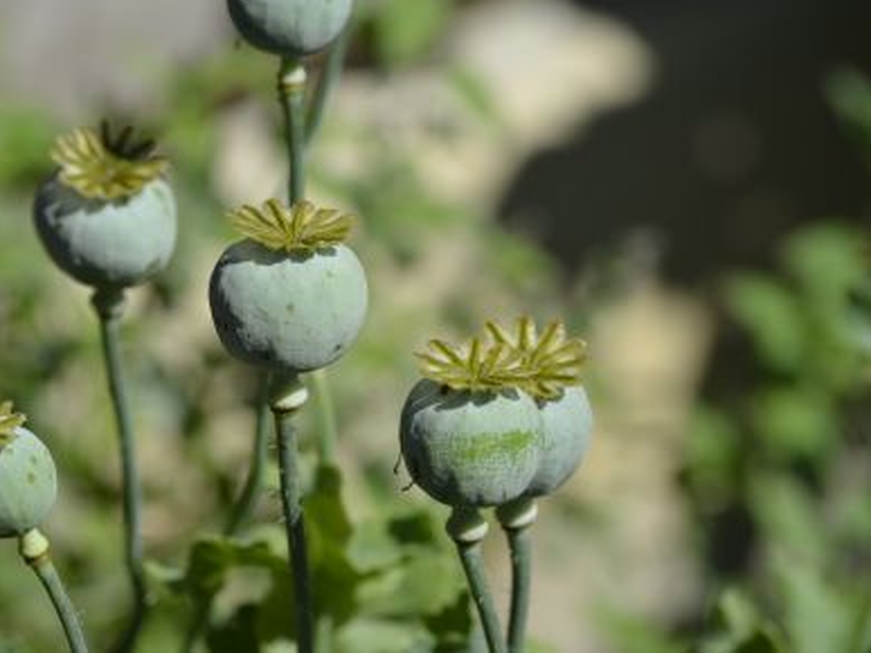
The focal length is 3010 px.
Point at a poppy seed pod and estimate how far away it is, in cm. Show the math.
Pixel: (289, 287)
Edges: (282, 368), (295, 203)
Size in pixels = √((295 − 282)² + (368 − 203)²) = 166 px
Real size ≈ 4.2 cm
Distance = focal length × real size / size in pixels = 3010 × 4.2 / 166 = 76.2 cm
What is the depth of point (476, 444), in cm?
74.2
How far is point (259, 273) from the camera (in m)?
0.759
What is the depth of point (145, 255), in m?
0.841
